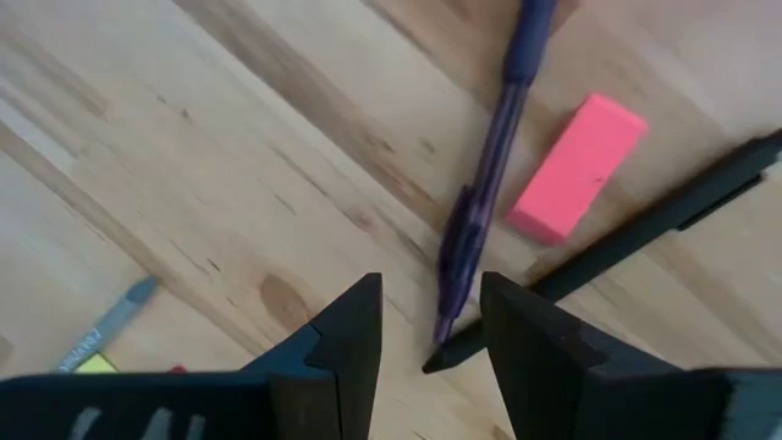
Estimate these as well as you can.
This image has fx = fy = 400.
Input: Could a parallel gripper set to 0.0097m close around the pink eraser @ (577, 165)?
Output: no
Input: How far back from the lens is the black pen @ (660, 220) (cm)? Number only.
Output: 13.1
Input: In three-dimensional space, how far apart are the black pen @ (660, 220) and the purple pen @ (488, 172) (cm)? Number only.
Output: 5.9
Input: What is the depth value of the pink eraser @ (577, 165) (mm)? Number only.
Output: 131
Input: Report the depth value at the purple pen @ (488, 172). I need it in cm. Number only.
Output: 13.6
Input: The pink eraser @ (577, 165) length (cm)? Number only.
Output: 5.1
